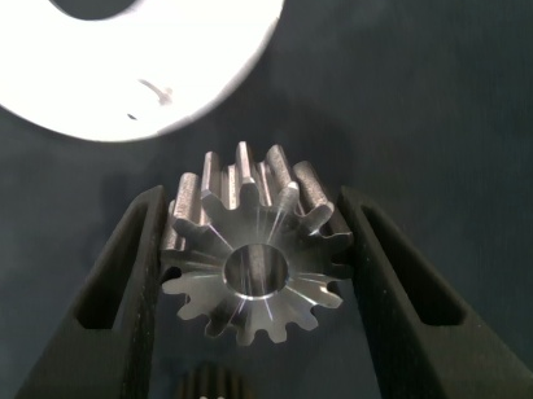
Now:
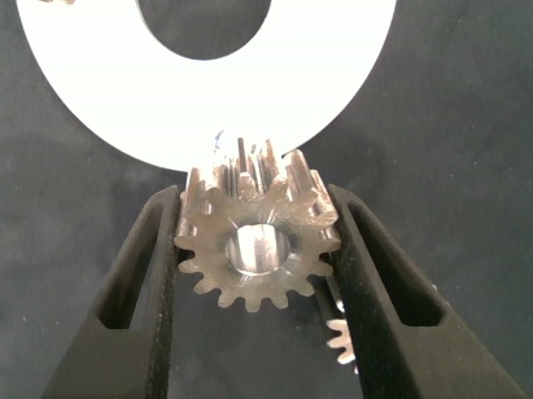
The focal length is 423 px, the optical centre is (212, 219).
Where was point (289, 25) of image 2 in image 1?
out of view
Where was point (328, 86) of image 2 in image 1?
[232, 31]
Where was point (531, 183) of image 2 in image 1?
[458, 107]
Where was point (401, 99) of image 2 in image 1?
[311, 36]
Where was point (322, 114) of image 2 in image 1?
[231, 61]
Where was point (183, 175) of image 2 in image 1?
[108, 144]
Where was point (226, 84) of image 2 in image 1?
[130, 44]
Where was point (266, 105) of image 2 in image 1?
[174, 60]
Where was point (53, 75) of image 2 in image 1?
out of view
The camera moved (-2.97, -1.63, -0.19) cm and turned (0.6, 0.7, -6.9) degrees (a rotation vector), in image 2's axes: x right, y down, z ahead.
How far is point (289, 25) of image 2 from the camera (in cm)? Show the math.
In image 1: out of view, so can't triangulate
Depth by eye ≈ 15.0 cm
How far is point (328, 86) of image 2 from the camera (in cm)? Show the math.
In image 1: (232, 31)
Lens distortion: small
With the camera's turn undone = (232, 31) rotated by (-0.6, -0.7, 6.9) degrees = (249, 40)
Shift in x = 249 - 328 = -79 px
Pixels from centre = 249 - 212 = 37 px
Depth = (focal length * move right - pixels from centre * move ahead) / shift = (423 * (-2.97) - 37 * (-0.19)) / (-79) = (-1256.31 - (-7.03)) / (-79) = -1249.28 / (-79) = 15.8 cm
